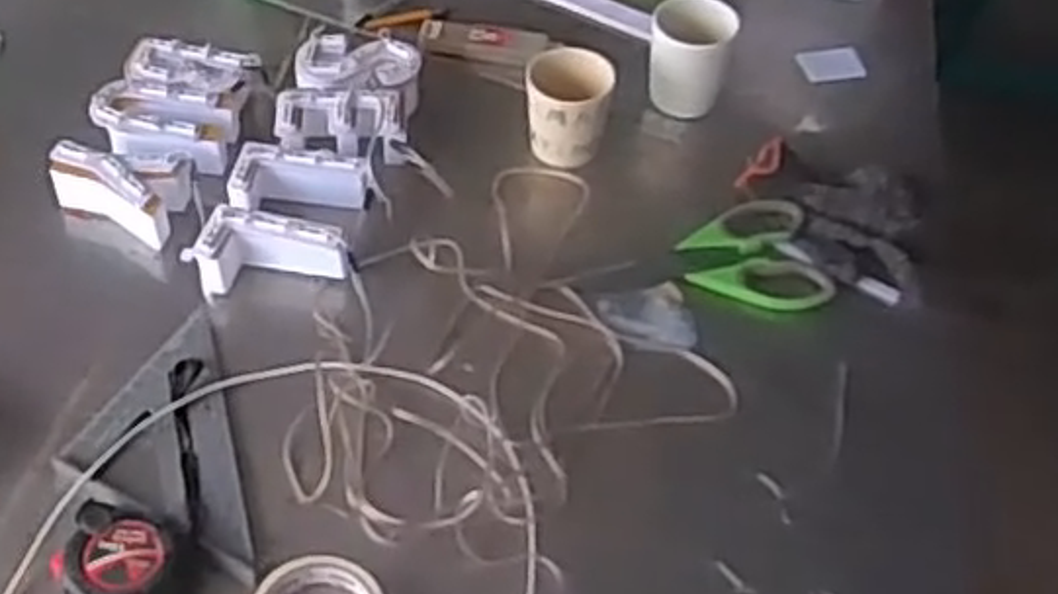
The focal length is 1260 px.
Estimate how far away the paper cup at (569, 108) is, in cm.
109.8
